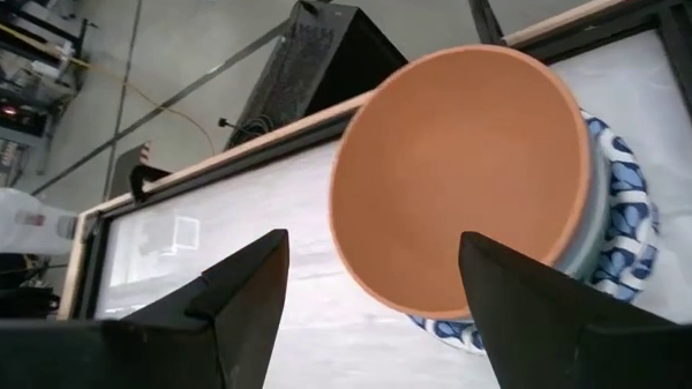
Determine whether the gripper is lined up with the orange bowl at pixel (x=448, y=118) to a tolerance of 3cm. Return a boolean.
false
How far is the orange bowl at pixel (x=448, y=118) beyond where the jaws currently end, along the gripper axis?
148mm
